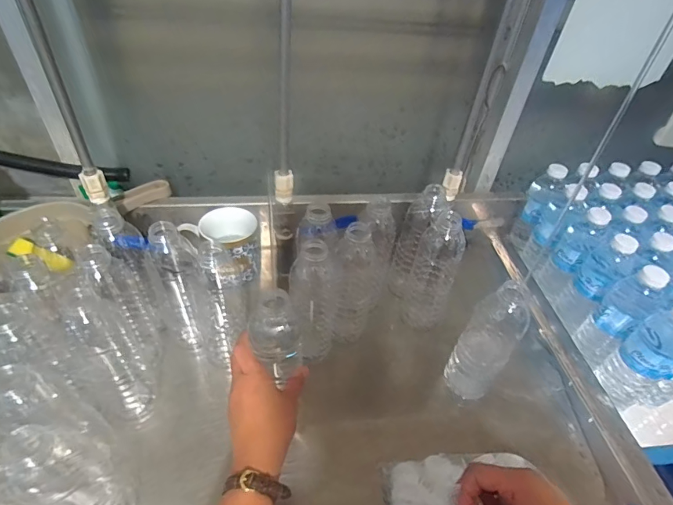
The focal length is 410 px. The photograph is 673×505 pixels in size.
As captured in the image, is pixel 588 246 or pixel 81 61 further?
pixel 588 246

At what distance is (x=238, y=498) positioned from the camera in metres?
0.350

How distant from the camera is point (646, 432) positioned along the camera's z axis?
0.621m

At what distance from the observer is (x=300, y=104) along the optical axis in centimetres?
67.0

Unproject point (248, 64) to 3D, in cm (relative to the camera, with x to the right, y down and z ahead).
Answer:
(-16.7, -35.8, 78.5)

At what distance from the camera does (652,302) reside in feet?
1.911

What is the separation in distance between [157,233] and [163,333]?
0.181m

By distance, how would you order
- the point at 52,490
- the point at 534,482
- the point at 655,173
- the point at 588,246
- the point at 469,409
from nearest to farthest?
1. the point at 534,482
2. the point at 52,490
3. the point at 469,409
4. the point at 588,246
5. the point at 655,173

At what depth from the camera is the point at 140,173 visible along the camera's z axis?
715mm

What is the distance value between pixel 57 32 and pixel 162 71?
178 mm

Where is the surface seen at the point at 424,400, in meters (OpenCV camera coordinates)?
(0.121, 0.204, 0.569)

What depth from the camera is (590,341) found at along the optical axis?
62.2 centimetres

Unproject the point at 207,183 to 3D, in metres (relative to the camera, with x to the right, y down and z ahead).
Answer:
(-0.232, -0.124, 0.743)

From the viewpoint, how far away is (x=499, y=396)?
575 millimetres

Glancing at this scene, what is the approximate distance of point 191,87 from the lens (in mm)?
753

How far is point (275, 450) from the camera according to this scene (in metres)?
0.393

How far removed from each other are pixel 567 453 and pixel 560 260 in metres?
0.296

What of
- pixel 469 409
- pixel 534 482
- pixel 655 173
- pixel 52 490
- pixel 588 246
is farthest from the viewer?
pixel 655 173

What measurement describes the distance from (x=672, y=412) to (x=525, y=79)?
546mm

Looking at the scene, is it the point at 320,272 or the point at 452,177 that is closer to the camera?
the point at 320,272

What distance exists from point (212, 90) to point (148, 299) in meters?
0.422

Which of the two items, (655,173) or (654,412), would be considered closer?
(654,412)

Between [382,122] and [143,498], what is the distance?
2.059ft
